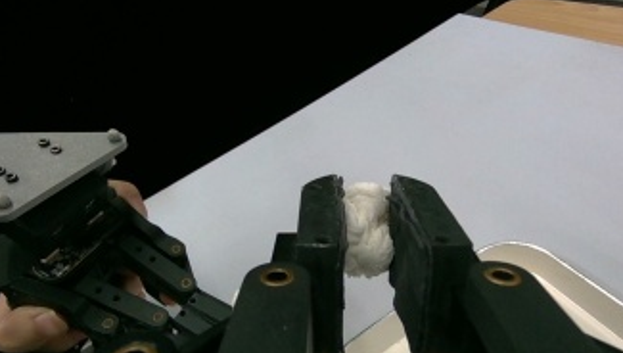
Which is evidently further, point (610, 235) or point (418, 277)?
point (610, 235)

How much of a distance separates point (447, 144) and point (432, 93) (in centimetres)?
9.7

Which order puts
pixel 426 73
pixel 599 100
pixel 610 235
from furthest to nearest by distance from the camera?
pixel 426 73 > pixel 599 100 > pixel 610 235

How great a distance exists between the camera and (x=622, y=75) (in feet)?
1.108

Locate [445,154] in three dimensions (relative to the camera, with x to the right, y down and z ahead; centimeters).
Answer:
(11.7, -1.9, 35.7)

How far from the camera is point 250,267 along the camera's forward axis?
0.351 meters

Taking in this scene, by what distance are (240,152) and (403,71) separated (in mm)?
220

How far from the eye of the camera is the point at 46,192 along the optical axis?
0.176 m

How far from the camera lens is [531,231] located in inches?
10.43

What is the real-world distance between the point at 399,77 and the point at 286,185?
19.5cm

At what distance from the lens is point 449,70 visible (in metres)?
0.461

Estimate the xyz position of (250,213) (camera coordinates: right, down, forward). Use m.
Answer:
(-0.059, 0.036, 0.408)

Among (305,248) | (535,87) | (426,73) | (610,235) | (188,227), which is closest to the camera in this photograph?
(305,248)

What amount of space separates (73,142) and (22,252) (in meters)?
0.063

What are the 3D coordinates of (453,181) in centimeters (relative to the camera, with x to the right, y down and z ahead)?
(11.4, 0.4, 32.8)

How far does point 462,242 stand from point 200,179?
45.7 centimetres

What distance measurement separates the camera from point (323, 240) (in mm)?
77

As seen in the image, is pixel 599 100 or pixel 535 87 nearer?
pixel 599 100

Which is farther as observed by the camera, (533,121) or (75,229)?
(533,121)

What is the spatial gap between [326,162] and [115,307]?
25.7 centimetres

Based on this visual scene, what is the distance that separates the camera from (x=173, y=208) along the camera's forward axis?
477 millimetres

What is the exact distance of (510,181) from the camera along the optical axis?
304 mm

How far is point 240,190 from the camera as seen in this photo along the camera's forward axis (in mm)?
447
